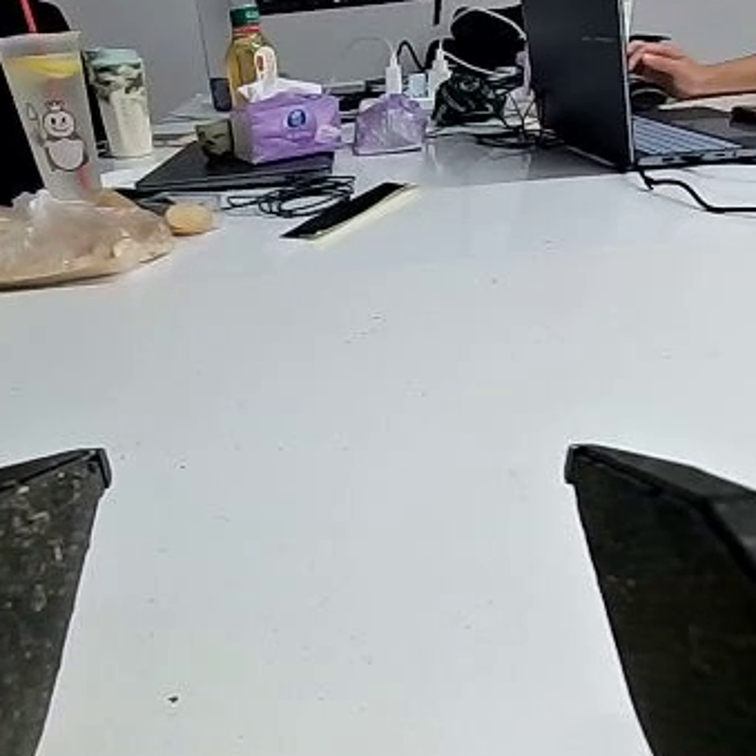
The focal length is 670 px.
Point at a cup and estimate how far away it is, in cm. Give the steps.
Pixel: (43, 110)
Endpoints: (20, 122), (90, 108)
Size in the image = √((90 − 20)² + (122 − 108)²) = 71 px
True size ≈ 6.8 cm
Distance = focal length × true size ÷ size in the image = 670 × 6.8 ÷ 71 = 64.2 cm
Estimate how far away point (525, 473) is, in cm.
27.9
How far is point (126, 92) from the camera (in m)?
1.013
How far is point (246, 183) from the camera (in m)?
0.828
